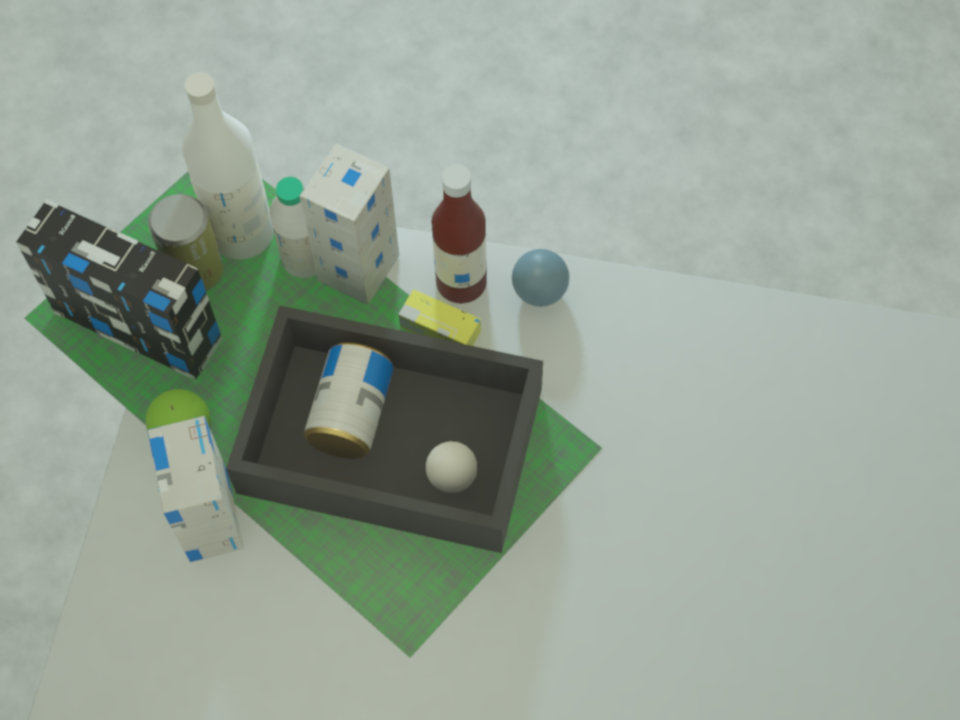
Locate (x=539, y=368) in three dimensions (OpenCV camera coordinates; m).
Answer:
(0.065, 0.009, 1.775)

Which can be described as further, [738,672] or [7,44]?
[7,44]

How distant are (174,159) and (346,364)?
1286mm

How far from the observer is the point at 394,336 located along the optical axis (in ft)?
5.88

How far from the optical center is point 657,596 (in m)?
1.74

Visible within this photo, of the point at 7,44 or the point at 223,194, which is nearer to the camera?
the point at 223,194

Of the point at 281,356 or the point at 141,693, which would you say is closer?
the point at 141,693

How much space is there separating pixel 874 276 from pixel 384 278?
1213mm

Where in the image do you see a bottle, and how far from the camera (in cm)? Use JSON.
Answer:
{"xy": [459, 239], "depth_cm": 176.5}

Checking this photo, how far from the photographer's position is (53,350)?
278.2cm

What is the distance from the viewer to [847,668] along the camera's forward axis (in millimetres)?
1707

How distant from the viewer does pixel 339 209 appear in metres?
1.73

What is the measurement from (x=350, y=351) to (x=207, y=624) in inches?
12.97

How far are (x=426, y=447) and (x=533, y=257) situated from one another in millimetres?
247

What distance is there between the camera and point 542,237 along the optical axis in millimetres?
2864

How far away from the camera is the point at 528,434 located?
5.860 ft

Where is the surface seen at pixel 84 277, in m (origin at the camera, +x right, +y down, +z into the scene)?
(-0.420, -0.088, 1.734)

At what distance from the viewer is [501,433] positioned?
1820 millimetres
